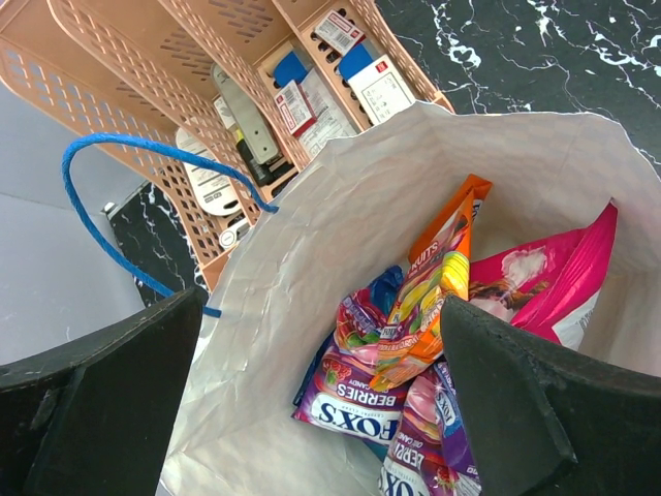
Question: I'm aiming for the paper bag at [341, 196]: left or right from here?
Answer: right

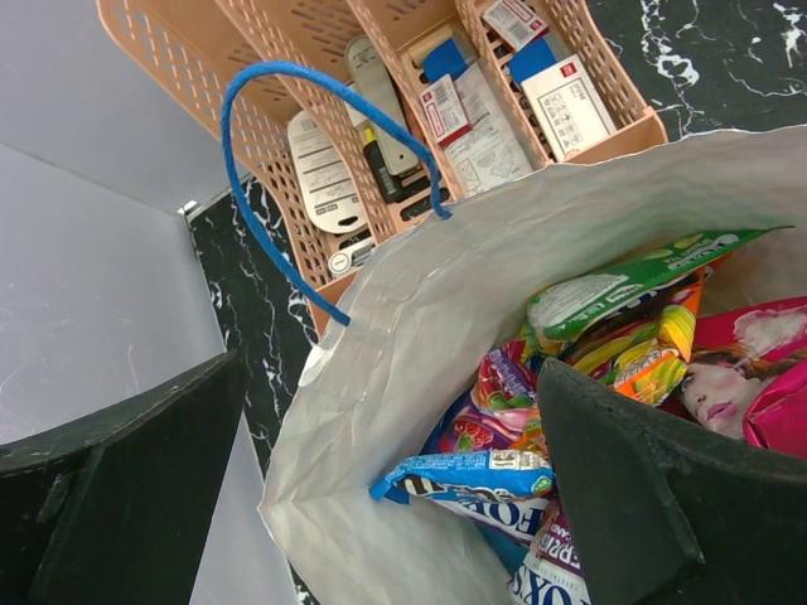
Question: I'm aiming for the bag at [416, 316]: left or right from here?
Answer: right

